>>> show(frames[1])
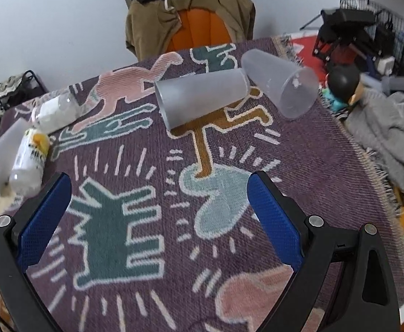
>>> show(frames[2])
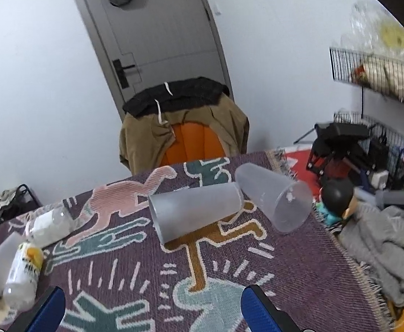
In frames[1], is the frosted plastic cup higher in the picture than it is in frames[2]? yes
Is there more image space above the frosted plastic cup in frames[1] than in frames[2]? no
